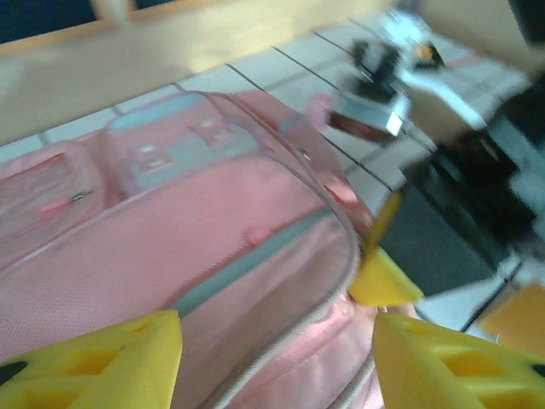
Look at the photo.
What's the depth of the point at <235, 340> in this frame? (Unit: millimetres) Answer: 174
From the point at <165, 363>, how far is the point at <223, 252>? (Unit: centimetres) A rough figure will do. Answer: 12
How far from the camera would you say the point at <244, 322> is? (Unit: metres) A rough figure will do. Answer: 0.18
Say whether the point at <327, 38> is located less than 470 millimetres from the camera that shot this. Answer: Nope
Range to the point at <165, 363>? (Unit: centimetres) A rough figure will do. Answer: 8
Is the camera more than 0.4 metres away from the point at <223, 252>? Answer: Nope
